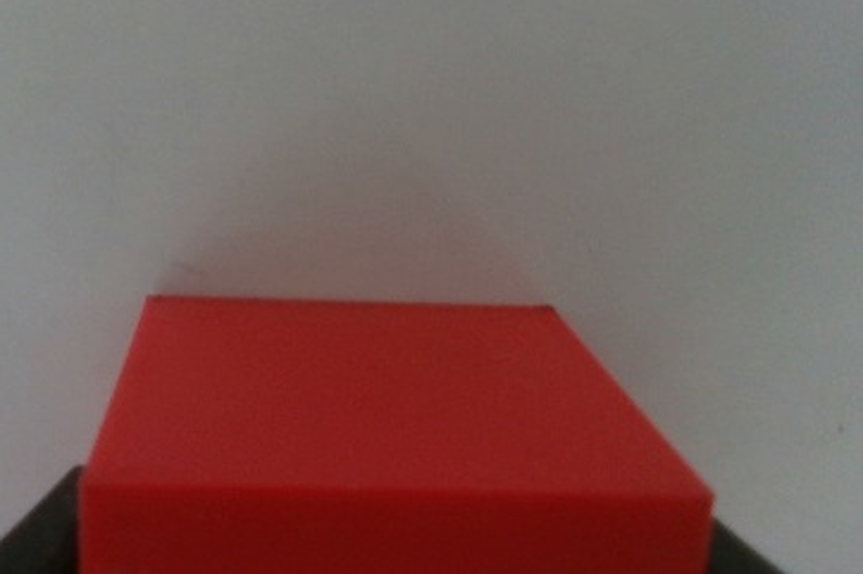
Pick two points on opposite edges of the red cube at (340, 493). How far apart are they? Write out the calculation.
Actual span ≈ 5.3 cm
Edges: (79, 493), (709, 493)
Span in the image = 709 - 79 = 630 px
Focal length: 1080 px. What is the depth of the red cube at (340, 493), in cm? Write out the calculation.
Depth = focal length · actual span / span in the image = 1080 · 5.3 / 630 = 9.1 cm
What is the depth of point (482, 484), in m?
0.090
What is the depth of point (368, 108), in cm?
12.6
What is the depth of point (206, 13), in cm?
12.1
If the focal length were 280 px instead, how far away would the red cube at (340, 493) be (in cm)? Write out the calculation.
Depth = focal length · actual span / span in the image = 280 · 5.3 / 630 = 2.4 cm
